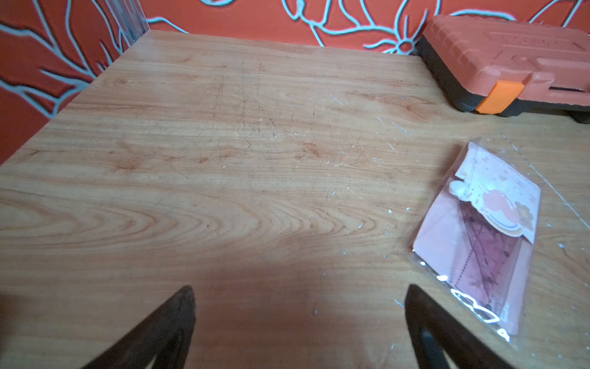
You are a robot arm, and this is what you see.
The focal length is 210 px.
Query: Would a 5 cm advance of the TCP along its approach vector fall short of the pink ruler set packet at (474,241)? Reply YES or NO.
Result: YES
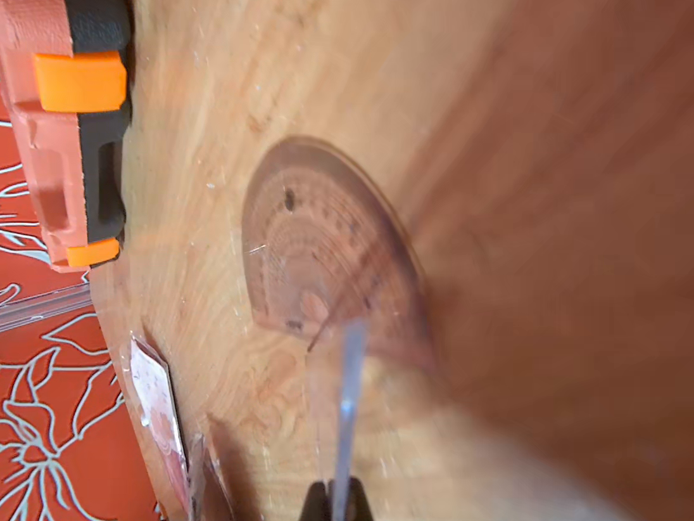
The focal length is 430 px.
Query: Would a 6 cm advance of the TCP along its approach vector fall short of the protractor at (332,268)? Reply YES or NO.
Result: NO
